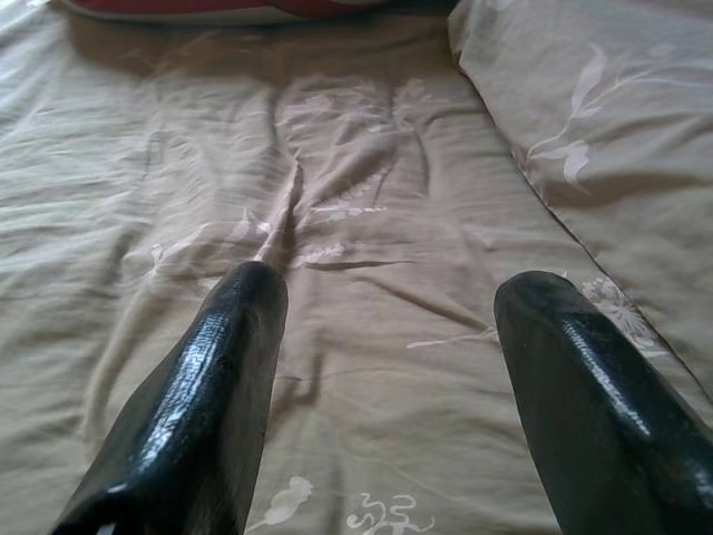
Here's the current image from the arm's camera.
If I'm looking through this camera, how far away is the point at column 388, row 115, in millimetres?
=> 514 millimetres.
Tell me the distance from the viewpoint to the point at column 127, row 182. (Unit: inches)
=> 16.9 inches.
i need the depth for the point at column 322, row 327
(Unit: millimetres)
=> 329 millimetres.
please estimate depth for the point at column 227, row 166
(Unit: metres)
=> 0.445 metres.
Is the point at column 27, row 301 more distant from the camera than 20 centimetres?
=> Yes.
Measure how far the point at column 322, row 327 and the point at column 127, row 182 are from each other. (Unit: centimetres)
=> 25.2 centimetres.
